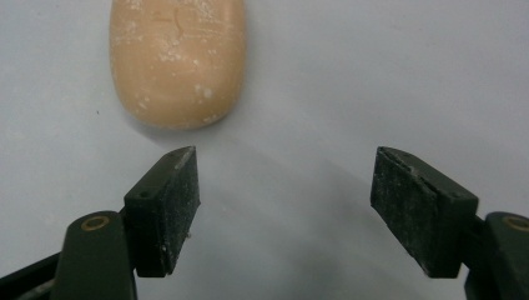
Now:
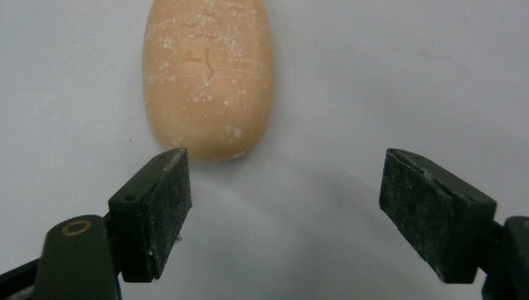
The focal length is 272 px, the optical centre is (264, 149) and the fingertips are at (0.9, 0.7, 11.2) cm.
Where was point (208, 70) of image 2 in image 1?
[177, 30]
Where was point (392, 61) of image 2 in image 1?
[364, 33]
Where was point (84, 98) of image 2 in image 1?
[48, 69]
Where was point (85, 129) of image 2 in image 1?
[48, 100]
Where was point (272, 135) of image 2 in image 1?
[246, 104]
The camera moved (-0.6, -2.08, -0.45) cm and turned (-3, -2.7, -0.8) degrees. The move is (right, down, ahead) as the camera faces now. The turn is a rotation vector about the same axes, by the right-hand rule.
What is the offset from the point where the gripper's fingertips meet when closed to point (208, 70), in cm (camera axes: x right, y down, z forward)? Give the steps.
Same point in image 1: (177, 30)
Lens distortion: small
Corrected for the turn = (177, 30) rotated by (3, 2.7, 0.8) degrees = (191, 13)
Disparity in y = 13 - 70 = -57 px
Pixels from centre = 13 - 149 = -136 px
Depth = (focal length * move down - pixels from centre * move ahead) / disparity = (272 * (-2.08) - (-136) * (-0.45)) / (-57) = (-565.76 - 61.2) / (-57) = -626.96 / (-57) = 11.0 cm
Right of the camera = (x - centre x) * depth / focal length = (208 - 264) * 11.0 / 272 = -2.3 cm
Down from the camera = (y - centre y) * depth / focal length = (70 - 149) * 11.0 / 272 = -3.2 cm
Offset = (right, down, depth) - fingertips = (-2.3, -3.2, 11.0) - (0.9, 0.7, 11.2) = (-3.2, -3.9, -0.2) cm
Would the fingertips close on that exact spot? no
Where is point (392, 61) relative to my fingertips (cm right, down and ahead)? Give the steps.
Same point in image 1: (364, 33)
Lens distortion: small
Corrected for the turn = (364, 33) rotated by (3, 2.7, 0.8) degrees = (383, 15)
Disparity in y = 15 - 61 = -46 px
Pixels from centre = 15 - 149 = -134 px
Depth = (focal length * move down - pixels from centre * move ahead) / disparity = (272 * (-2.08) - (-134) * (-0.45)) / (-46) = (-565.76 - 60.3) / (-46) = -626.06 / (-46) = 13.6 cm
Right of the camera = (x - centre x) * depth / focal length = (392 - 264) * 13.6 / 272 = 6.4 cm
Down from the camera = (y - centre y) * depth / focal length = (61 - 149) * 13.6 / 272 = -4.4 cm
Offset = (right, down, depth) - fingertips = (6.4, -4.4, 13.6) - (0.9, 0.7, 11.2) = (5.5, -5.1, 2.4) cm
Would the fingertips close on that exact spot? no
